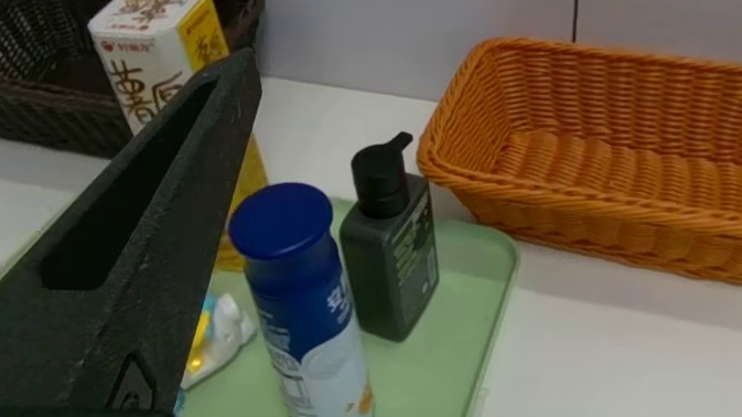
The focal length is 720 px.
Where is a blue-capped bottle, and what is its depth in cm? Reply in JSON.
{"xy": [280, 223], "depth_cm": 33.8}
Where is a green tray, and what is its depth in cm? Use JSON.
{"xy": [427, 370], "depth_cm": 46.9}
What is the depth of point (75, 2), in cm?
75.8
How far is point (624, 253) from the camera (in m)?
0.527
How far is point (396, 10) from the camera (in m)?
0.667
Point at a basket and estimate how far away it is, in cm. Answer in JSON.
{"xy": [643, 160], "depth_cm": 61.7}
